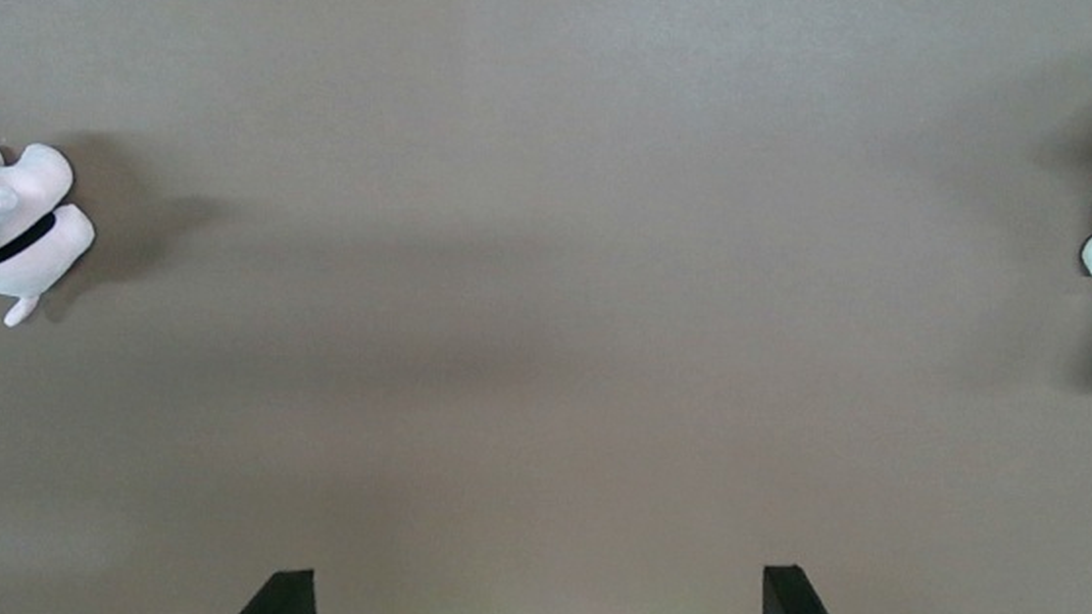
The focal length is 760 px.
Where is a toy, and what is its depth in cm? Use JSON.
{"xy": [22, 240], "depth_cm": 57.4}
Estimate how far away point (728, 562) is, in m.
0.713
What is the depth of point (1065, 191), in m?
0.629
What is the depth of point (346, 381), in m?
0.667
